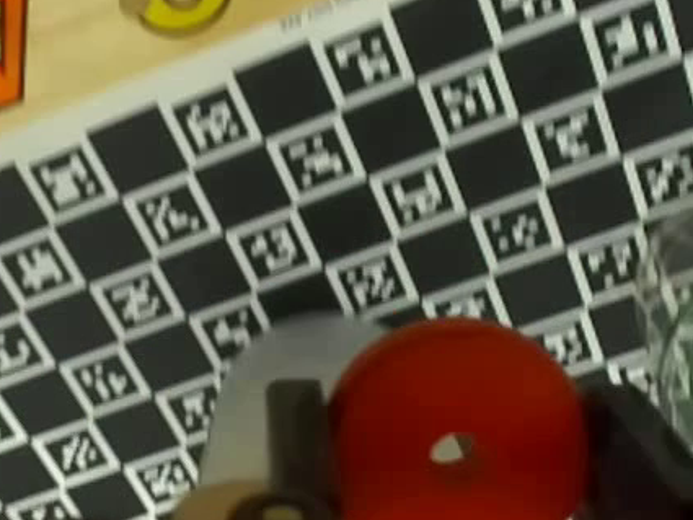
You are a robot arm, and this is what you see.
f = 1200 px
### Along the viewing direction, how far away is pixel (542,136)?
roughly 12.0 inches

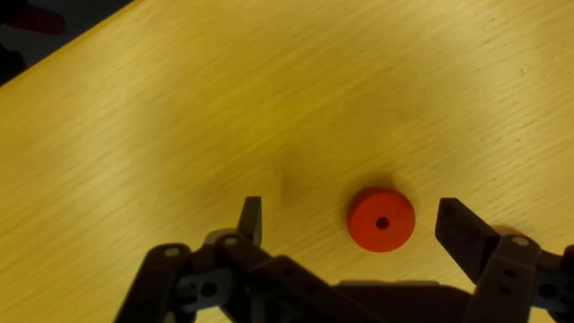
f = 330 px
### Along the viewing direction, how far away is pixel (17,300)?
roughly 8.1 inches

